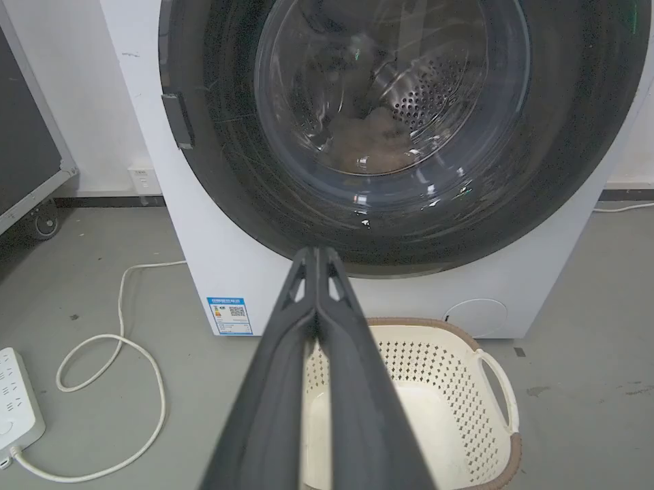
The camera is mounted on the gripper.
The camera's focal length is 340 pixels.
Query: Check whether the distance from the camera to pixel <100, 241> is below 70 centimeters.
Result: no
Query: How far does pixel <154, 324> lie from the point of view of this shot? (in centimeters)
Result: 73.8 centimeters
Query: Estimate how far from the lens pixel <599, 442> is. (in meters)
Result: 0.524 meters
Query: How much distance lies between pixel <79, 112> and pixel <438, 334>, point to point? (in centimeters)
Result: 114.8 centimeters
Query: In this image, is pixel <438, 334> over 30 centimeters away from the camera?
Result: yes
